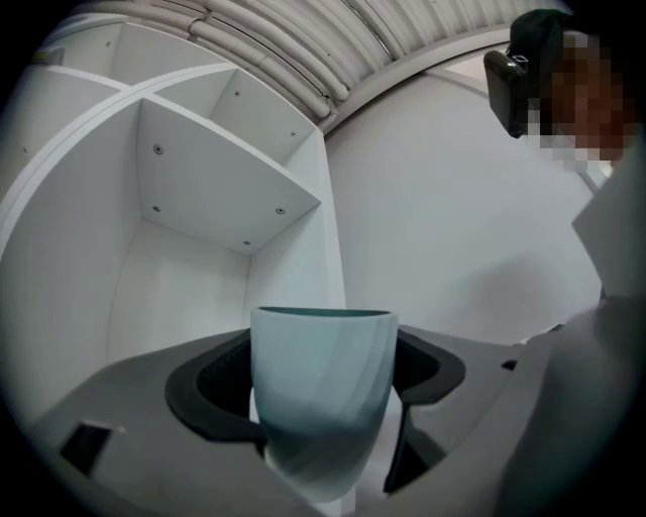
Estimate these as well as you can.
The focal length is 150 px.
(1) From where the camera sits, does pixel (x=455, y=203) lie nearer than pixel (x=330, y=192)? Reply YES or NO.
Solution: NO
(2) Check the photo: how much farther is pixel (x=278, y=249) than pixel (x=225, y=149) (inches)? Use a full sentence.
Solution: In this image, pixel (x=278, y=249) is behind pixel (x=225, y=149) by roughly 5.3 inches.
(3) Say which is more distant from the camera: pixel (x=284, y=123) or pixel (x=436, y=224). Use a full sentence.
Solution: Given pixel (x=284, y=123) and pixel (x=436, y=224), the farther one from the lens is pixel (x=436, y=224).
(4) What depth does the camera see pixel (x=263, y=337) at (inches)? Use a full sentence.
Solution: Relative to the camera, pixel (x=263, y=337) sits at a depth of 2.7 inches.
